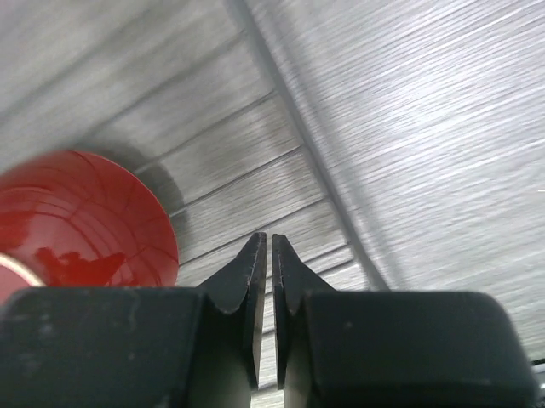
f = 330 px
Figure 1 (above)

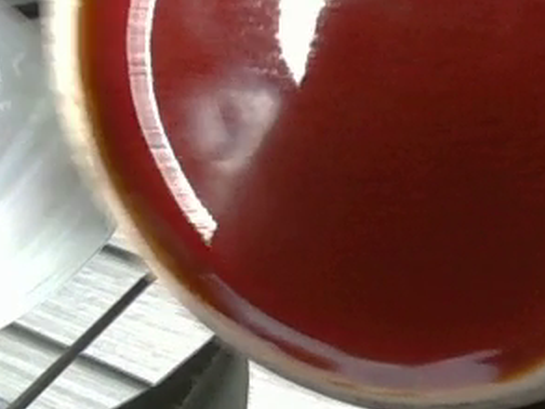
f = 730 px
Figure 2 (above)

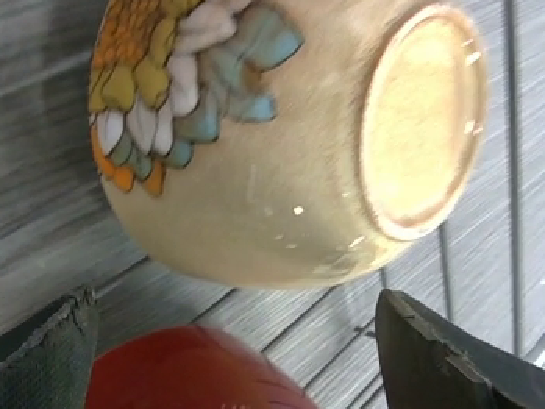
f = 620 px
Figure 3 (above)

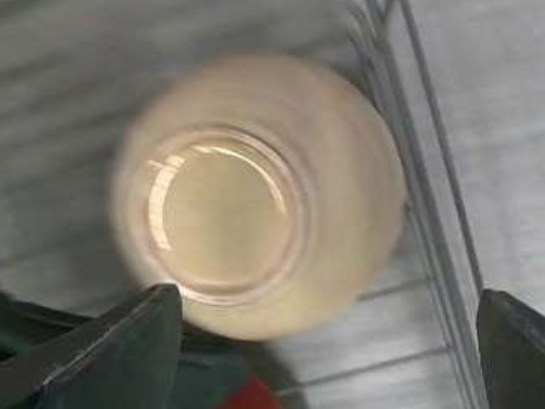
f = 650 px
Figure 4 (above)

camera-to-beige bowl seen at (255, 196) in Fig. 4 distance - 20.9 centimetres.
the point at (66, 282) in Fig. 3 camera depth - 18.5 centimetres.
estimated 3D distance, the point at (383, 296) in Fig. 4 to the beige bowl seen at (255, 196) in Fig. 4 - 10.6 centimetres.
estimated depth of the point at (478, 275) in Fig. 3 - 39.9 centimetres.
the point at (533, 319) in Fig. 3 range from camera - 49.0 centimetres.
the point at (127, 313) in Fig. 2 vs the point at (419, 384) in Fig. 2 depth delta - 14.4 centimetres.
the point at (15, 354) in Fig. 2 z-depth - 28.3 centimetres.
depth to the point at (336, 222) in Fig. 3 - 14.5 centimetres.
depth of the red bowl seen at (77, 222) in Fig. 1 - 14.5 centimetres.
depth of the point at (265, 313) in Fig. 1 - 23.3 centimetres.
